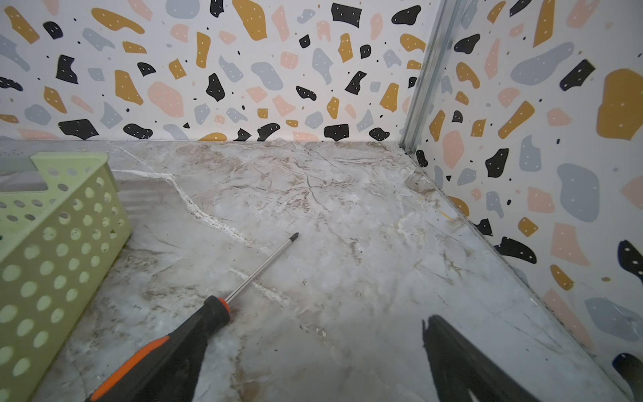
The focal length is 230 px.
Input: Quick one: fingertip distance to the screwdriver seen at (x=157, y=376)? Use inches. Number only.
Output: 2.1
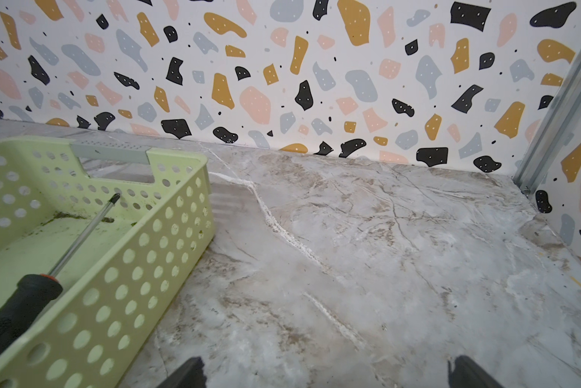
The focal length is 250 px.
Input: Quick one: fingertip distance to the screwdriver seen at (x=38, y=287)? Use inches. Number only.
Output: 9.2
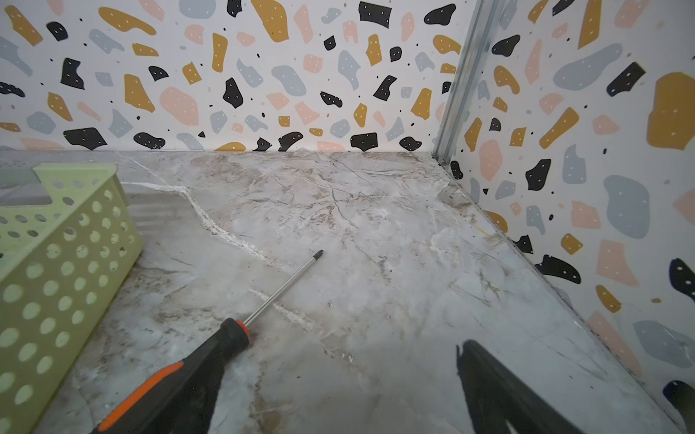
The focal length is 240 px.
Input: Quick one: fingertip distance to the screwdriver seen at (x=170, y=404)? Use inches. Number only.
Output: 2.1
